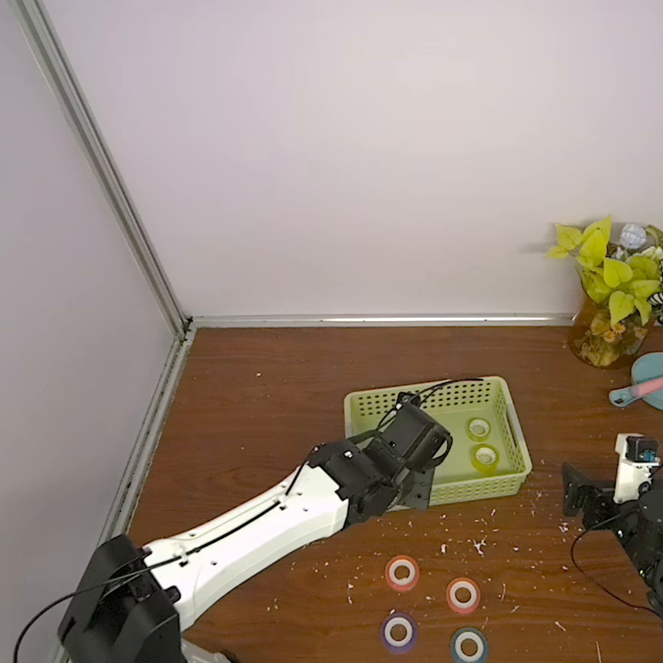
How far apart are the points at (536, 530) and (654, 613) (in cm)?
29.5
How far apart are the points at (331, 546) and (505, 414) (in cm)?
37.6
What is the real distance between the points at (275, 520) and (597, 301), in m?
0.763
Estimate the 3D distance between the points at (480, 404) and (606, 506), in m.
0.363
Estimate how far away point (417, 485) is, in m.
0.738
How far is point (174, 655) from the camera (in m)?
0.437
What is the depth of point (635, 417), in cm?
107.3
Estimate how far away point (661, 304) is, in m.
0.930
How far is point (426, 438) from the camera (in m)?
0.633
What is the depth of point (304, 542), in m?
0.537
